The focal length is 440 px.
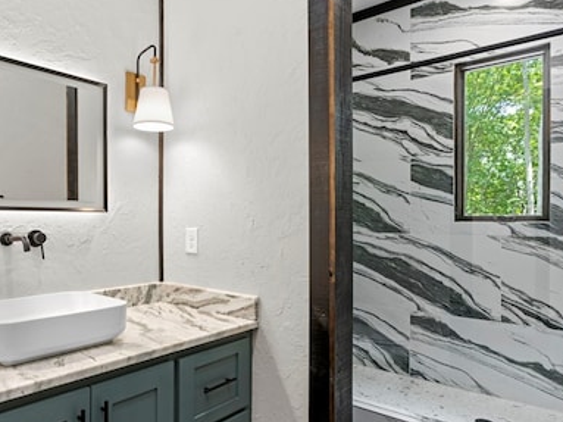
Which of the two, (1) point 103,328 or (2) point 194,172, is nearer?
(1) point 103,328

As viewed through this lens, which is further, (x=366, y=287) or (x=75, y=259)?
(x=366, y=287)

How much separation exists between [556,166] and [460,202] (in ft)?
1.76

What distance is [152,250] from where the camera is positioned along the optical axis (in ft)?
7.05

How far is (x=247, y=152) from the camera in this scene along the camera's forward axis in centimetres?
189

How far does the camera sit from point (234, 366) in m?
1.77

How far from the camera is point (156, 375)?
1.43 metres

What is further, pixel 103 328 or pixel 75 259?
pixel 75 259

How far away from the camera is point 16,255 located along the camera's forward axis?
1594 mm

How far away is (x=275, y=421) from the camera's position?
70.4 inches

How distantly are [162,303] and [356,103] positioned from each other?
2.21m

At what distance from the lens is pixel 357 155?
11.5 feet

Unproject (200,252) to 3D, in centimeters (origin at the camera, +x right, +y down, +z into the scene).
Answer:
(-39, 19, 204)

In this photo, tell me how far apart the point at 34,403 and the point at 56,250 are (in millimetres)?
799

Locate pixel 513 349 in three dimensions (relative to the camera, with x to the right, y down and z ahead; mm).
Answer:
(1369, 838, 2932)

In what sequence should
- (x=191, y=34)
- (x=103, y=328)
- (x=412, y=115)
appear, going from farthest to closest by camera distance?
(x=412, y=115)
(x=191, y=34)
(x=103, y=328)

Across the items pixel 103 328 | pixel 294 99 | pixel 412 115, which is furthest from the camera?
pixel 412 115

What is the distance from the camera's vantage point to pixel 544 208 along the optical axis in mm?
2902

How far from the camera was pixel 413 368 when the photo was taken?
10.6 feet

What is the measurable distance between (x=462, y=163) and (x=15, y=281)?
2769 mm

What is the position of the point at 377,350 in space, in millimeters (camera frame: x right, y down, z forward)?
(675, 1028, 3397)

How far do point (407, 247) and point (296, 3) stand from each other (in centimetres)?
203

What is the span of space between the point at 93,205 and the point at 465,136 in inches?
96.1
